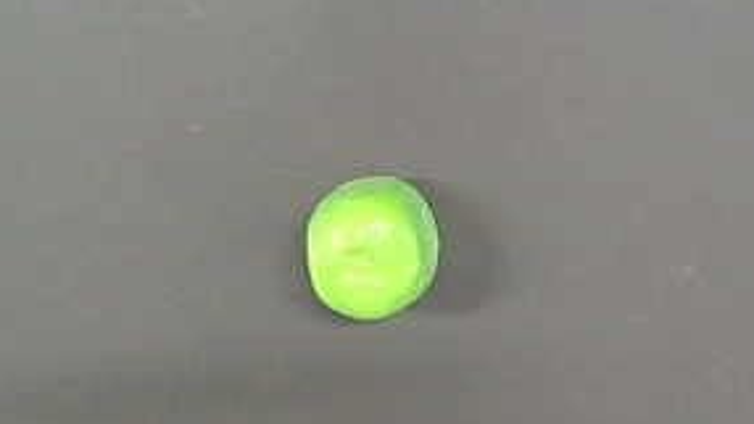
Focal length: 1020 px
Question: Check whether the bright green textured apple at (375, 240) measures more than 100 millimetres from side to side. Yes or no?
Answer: no

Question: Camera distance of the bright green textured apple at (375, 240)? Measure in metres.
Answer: 0.512

